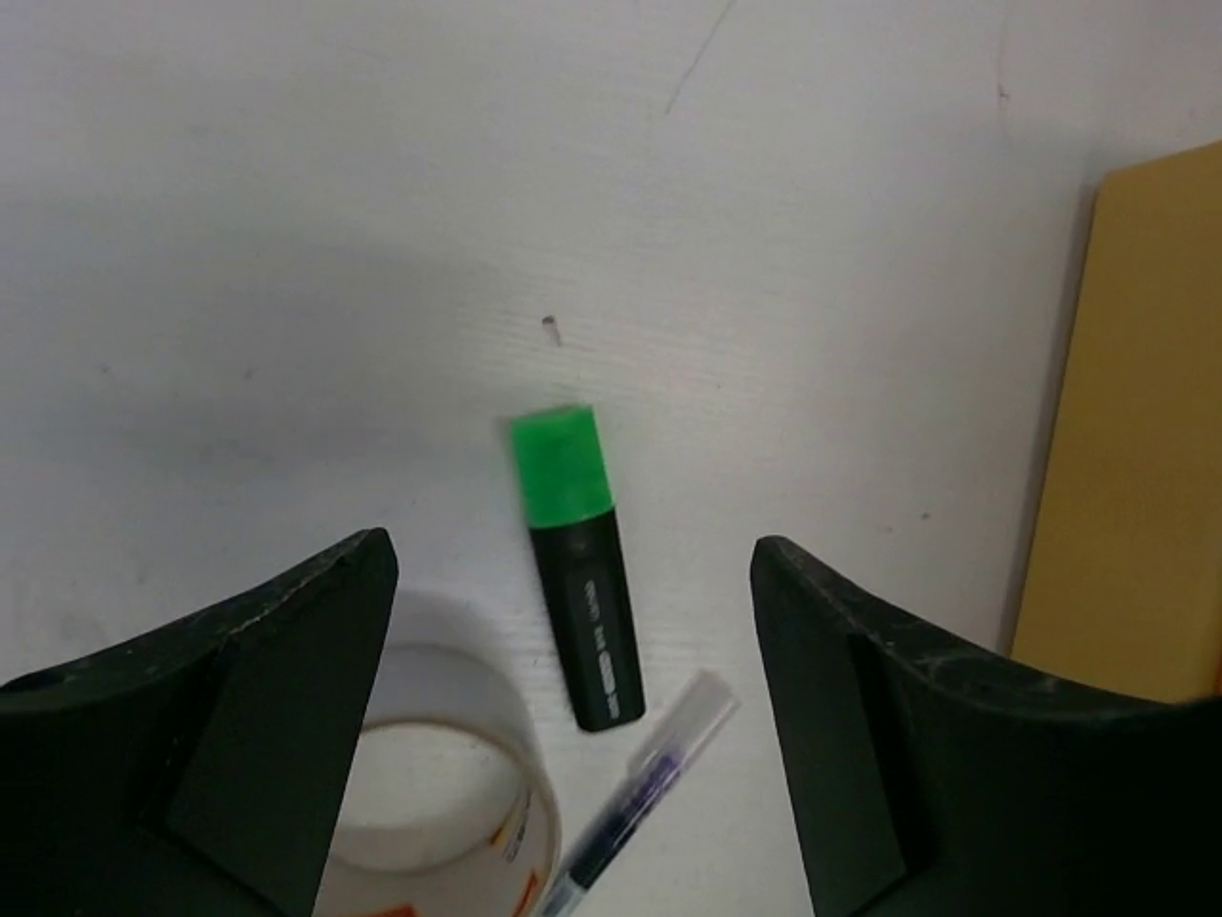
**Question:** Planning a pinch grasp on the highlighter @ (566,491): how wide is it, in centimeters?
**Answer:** 2.5 centimeters

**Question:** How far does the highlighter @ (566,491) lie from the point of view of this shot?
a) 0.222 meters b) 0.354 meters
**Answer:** a)

